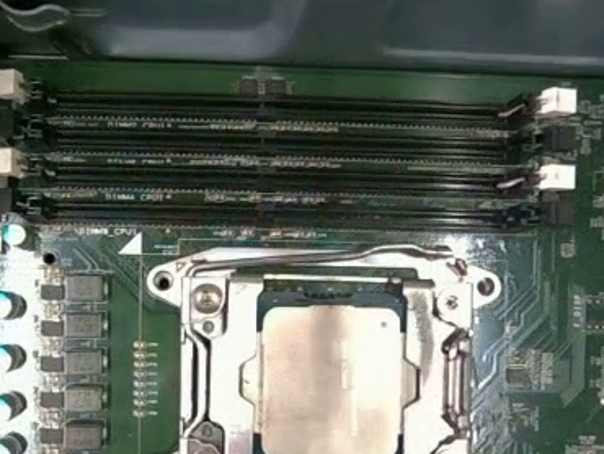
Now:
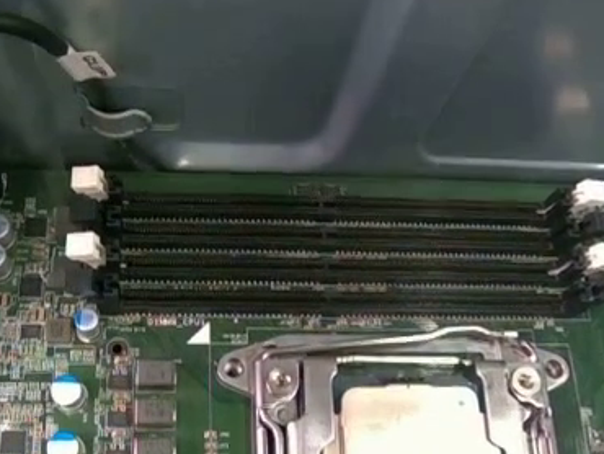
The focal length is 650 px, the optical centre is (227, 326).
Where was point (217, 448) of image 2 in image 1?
[146, 357]
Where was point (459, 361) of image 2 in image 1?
[388, 280]
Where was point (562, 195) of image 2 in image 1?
[525, 101]
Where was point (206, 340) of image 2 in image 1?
[137, 251]
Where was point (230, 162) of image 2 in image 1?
[168, 49]
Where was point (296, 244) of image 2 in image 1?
[233, 149]
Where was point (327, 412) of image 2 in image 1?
[250, 330]
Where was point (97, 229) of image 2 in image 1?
[17, 141]
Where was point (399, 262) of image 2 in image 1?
[341, 170]
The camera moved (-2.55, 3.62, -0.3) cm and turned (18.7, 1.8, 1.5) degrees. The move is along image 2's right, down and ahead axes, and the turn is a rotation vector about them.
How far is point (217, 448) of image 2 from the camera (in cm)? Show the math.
In image 1: (146, 357)
Lens distortion: small
Corrected for the turn = (146, 357) rotated by (-18.7, -1.8, -1.5) degrees = (122, 584)
Shift in y = 584 − 448 = 136 px
Pixels from centre = 584 − 326 = 258 px
Depth = (focal length × move down − pixels from centre × move ahead) / shift = (650 × 3.62 − 258 × (-0.3)) / 136 = (2353 − (-77.4)) / 136 = 2430.4 / 136 = 17.9 cm
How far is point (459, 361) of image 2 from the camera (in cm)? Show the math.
In image 1: (388, 280)
Lens distortion: small
Corrected for the turn = (388, 280) rotated by (-18.7, -1.8, -1.5) degrees = (372, 491)
Shift in y = 491 − 361 = 130 px
Pixels from centre = 491 − 326 = 165 px
Depth = (focal length × move down − pixels from centre × move ahead) / shift = (650 × 3.62 − 165 × (-0.3)) / 130 = (2353 − (-49.5)) / 130 = 2402.5 / 130 = 18.5 cm
